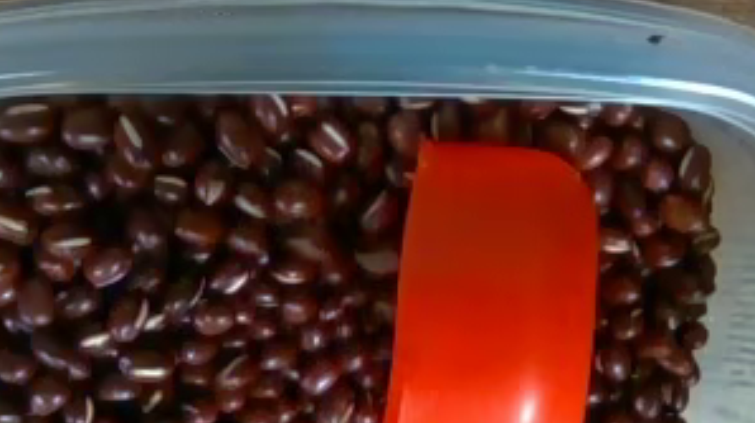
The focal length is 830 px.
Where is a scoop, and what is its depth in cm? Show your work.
Position in the image: (495, 279)
Edge pixels: (394, 361), (585, 387)
Apparent size = √((585 − 394)² + (387 − 361)²) = 193 px
Actual size ≈ 2.7 cm
Depth = focal length × actual size / apparent size = 830 × 2.7 / 193 = 11.6 cm
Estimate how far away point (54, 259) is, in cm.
12.3
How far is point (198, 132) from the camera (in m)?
0.12
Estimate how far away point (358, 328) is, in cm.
13.6
